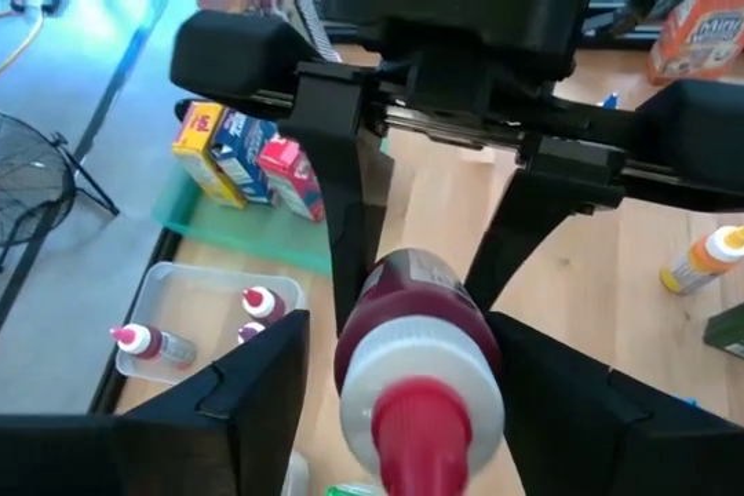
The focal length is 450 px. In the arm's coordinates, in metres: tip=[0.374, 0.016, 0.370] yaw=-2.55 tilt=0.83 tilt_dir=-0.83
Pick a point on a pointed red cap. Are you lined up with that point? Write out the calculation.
Pointed red cap: at (420, 412)
Spot straight below the gripper: (393, 330)
Offset right in the image ≈ 0.007 m
Offset up in the image ≈ -0.024 m
Image right, in the arm's axes = (cos(yaw), sin(yaw)) = (cos(-2.55), sin(-2.55)) = (-0.830, -0.558)
Image up, in the arm's axes = (-sin(yaw), cos(yaw)) = (0.558, -0.830)
Move = offset right × image right + offset up × image up = 0.007 × (-0.830, -0.558) + (-0.024) × (0.558, -0.830) = (-0.019, 0.016) m
New position = tip + move = (0.374, 0.016) + (-0.019, 0.016) = (0.355, 0.032) m
Distance to move = √((-0.019)² + 0.016²) = 0.025 m
Lined up (within 0.02 m)? 0.025 ≥ 0.02, so no
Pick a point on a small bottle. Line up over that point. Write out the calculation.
Small bottle: at (721, 248)
Spot straight below the gripper: (393, 330)
Offset right in the image ≈ 0.256 m
Offset up in the image ≈ 0.137 m
Image right, in the arm's axes = (cos(yaw), sin(yaw)) = (cos(-2.55), sin(-2.55)) = (-0.830, -0.558)
Image up, in the arm's axes = (-sin(yaw), cos(yaw)) = (0.558, -0.830)
Move = offset right × image right + offset up × image up = 0.256 × (-0.830, -0.558) + 0.137 × (0.558, -0.830) = (-0.136, -0.257) m
New position = tip + move = (0.374, 0.016) + (-0.136, -0.257) = (0.238, -0.241) m
Distance to move = √((-0.136)² + (-0.257)²) = 0.291 m
Already lined up (within 0.02 m)? 0.291 ≥ 0.02, so no
